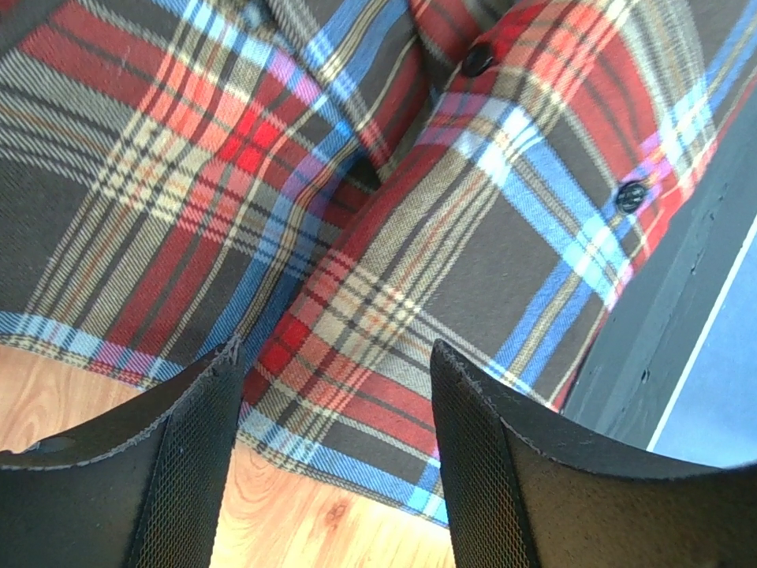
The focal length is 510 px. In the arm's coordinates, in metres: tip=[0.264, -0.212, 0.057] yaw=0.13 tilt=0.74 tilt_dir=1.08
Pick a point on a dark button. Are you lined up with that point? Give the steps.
Dark button: pixel (479, 57)
Spot straight below the gripper: (323, 344)
Gap right in the image: about 0.056 m
Gap up in the image: about 0.084 m
Image right, in the arm's axes = (cos(yaw), sin(yaw)) = (cos(0.13), sin(0.13)) = (0.992, 0.130)
Image up, in the arm's axes = (-sin(yaw), cos(yaw)) = (-0.130, 0.992)
Move = gap right * image right + gap up * image up = 0.056 * (0.992, 0.130) + 0.084 * (-0.130, 0.992) = (0.045, 0.091) m
Target = tip + move = (0.264, -0.212) + (0.045, 0.091) = (0.309, -0.121) m
Length of the move = sqrt(0.045^2 + 0.091^2) = 0.102 m
Lined up (within 0.02 m)? 0.102 >= 0.02, so no
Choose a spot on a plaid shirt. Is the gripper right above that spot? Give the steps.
Plaid shirt: pixel (147, 176)
Spot straight below the gripper: (323, 344)
Gap right in the image: about -0.043 m
Gap up in the image: about 0.049 m
Image right, in the arm's axes = (cos(yaw), sin(yaw)) = (cos(0.13), sin(0.13)) = (0.992, 0.130)
Image up, in the arm's axes = (-sin(yaw), cos(yaw)) = (-0.130, 0.992)
Move = gap right * image right + gap up * image up = -0.043 * (0.992, 0.130) + 0.049 * (-0.130, 0.992) = (-0.049, 0.043) m
Target = tip + move = (0.264, -0.212) + (-0.049, 0.043) = (0.215, -0.169) m
Length of the move = sqrt((-0.049)^2 + 0.043^2) = 0.065 m
Lined up (within 0.02 m)? 0.065 >= 0.02, so no
